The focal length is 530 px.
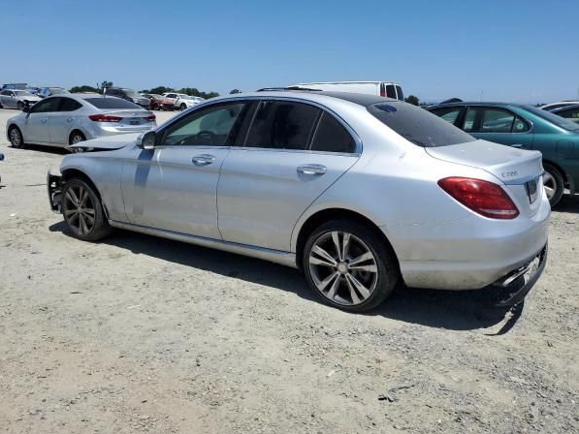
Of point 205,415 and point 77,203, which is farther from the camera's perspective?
point 77,203

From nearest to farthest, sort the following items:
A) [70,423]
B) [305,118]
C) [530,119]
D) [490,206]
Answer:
[70,423], [490,206], [305,118], [530,119]

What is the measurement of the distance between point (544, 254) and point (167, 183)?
329 cm

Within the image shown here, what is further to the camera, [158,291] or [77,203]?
[77,203]

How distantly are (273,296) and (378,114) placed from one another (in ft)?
5.55

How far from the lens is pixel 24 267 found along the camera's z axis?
16.5 ft

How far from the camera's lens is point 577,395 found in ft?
9.69

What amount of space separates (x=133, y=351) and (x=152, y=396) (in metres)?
0.58

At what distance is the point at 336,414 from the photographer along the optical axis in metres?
2.81

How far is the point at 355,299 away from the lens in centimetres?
395

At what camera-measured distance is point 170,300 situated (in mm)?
4266

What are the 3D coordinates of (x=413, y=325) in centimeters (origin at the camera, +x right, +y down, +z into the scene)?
(91, 79, 384)

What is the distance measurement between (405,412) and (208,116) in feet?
10.4

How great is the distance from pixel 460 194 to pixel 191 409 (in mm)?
2118

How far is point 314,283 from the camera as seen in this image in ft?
13.5

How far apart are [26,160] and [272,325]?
34.3 ft

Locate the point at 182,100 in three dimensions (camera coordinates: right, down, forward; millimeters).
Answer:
(-8732, -9570, 43287)

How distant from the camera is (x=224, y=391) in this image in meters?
3.01

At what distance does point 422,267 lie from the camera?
364 centimetres

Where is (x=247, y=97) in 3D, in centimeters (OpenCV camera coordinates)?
(-37, -106, 465)

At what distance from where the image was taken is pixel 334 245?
13.1ft

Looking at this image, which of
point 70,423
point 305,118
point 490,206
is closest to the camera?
point 70,423

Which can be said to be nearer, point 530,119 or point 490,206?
point 490,206
